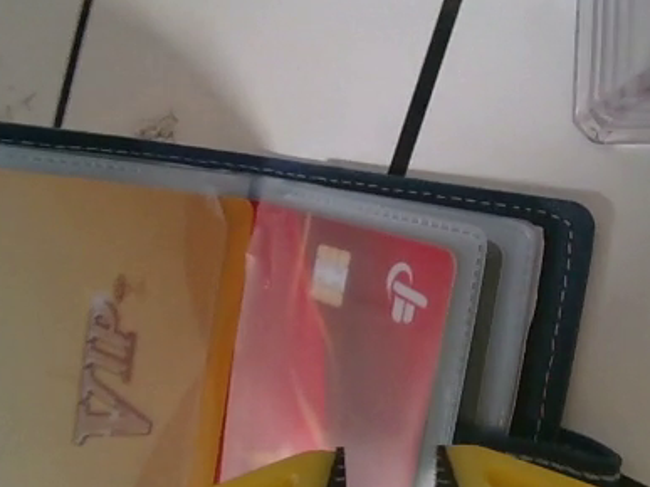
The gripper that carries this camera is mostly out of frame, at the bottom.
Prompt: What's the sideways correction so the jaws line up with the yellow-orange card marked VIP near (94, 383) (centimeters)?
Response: Left by 6 cm

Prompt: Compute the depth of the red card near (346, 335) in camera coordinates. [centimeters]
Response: 13 cm

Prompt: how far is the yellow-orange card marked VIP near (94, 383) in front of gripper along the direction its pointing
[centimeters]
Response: 3 cm

